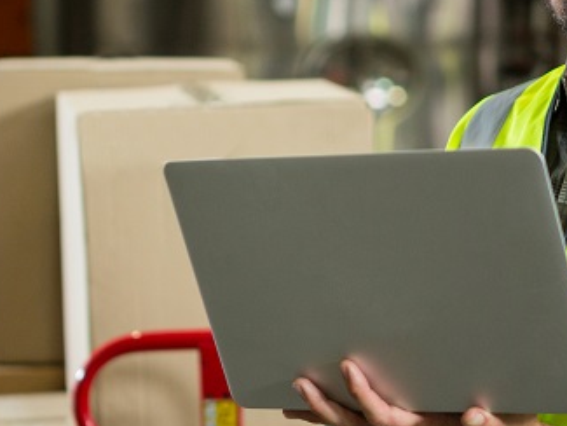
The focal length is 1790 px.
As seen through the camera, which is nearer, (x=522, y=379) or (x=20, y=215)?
(x=522, y=379)

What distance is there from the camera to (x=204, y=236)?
5.31ft

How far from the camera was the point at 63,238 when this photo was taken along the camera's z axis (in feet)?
11.1

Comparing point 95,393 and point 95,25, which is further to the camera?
point 95,25

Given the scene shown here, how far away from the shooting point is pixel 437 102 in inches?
267

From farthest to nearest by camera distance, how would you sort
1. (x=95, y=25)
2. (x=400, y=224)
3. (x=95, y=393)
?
(x=95, y=25), (x=95, y=393), (x=400, y=224)

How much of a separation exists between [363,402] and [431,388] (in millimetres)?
62

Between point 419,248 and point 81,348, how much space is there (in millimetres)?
1728

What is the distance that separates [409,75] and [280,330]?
5.16 metres

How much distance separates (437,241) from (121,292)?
1716mm

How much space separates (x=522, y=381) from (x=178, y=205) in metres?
0.34

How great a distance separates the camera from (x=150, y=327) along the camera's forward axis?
321cm

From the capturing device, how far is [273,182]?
157cm

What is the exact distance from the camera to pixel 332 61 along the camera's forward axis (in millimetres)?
6726

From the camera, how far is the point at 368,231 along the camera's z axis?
1.55m

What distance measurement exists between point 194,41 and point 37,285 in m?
3.39

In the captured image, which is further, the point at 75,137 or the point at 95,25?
the point at 95,25

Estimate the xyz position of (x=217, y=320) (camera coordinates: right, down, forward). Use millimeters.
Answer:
(-61, 99, 1657)

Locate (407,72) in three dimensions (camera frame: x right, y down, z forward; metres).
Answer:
(0.47, -0.53, 6.74)

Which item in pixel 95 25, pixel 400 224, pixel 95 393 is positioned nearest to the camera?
pixel 400 224

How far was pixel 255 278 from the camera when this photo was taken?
161 centimetres

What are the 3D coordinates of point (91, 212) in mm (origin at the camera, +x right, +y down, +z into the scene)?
(-339, -2, 3156)

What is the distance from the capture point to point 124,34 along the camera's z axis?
717 centimetres
